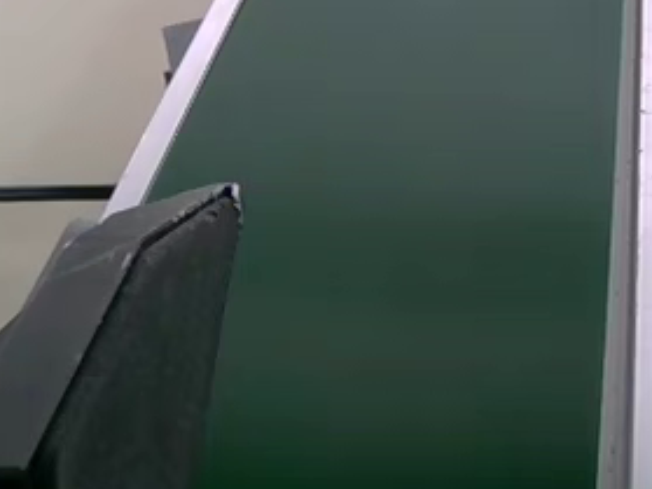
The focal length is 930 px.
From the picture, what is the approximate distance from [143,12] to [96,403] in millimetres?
249

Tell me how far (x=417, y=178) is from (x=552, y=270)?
0.090ft

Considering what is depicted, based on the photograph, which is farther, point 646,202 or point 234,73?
point 234,73

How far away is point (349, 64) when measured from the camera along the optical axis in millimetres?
169

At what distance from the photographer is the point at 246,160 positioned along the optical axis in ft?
0.516

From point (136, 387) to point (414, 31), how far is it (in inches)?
4.43

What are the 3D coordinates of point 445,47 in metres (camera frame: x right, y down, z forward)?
(0.022, -0.037, 0.167)

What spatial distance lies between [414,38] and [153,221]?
95mm

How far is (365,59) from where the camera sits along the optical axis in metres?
0.169

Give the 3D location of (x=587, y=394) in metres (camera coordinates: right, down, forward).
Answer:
(0.036, 0.021, 0.126)

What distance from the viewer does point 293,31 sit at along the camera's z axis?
0.177 meters

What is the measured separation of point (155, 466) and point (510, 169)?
3.35 inches

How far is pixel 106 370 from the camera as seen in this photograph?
7.2cm

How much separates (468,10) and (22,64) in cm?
17.0

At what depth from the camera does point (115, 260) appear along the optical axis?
3.15 inches

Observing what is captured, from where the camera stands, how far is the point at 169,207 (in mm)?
94

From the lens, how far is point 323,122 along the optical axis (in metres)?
0.160

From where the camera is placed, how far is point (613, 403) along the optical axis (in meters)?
0.125

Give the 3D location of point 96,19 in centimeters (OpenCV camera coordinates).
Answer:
(-7.2, -7.2, 30.1)
